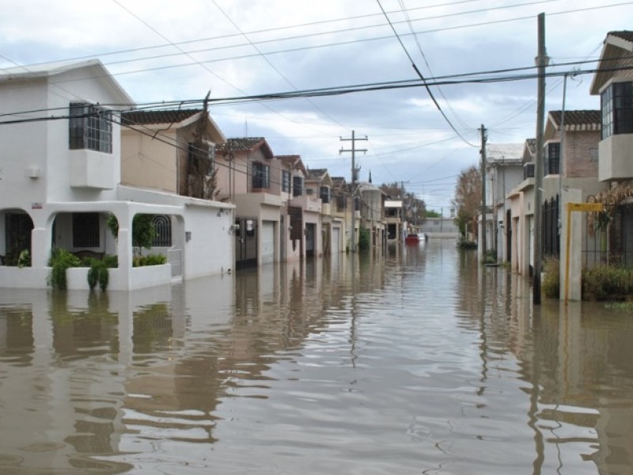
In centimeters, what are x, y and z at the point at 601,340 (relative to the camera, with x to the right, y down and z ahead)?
(511, 183, 1155)

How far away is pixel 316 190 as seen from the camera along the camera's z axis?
188ft

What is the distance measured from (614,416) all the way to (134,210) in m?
17.1

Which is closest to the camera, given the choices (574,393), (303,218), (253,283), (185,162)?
(574,393)

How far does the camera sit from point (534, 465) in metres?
5.48

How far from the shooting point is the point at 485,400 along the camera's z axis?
7469 mm

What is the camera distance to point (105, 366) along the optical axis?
9.27m

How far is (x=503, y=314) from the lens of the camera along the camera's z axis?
15.3m

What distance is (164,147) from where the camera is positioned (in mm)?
29938

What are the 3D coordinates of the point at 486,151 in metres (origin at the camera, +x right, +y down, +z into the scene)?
(12.24, -6.19, 46.53)

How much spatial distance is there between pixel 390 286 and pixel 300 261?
66.5 ft

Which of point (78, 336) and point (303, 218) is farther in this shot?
point (303, 218)

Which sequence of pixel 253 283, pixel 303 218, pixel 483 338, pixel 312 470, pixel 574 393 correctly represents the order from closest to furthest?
pixel 312 470
pixel 574 393
pixel 483 338
pixel 253 283
pixel 303 218

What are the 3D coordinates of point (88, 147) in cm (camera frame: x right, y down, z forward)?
(-800, -315, 2261)

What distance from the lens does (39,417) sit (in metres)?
6.75

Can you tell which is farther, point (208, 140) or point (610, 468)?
point (208, 140)

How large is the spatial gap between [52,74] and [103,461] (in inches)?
734

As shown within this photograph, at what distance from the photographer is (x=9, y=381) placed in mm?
8320

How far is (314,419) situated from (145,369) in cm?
337

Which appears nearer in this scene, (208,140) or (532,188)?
(532,188)

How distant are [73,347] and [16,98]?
14.2 metres

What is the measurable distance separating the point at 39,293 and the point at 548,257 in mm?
16039

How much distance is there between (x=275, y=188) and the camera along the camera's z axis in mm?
42969
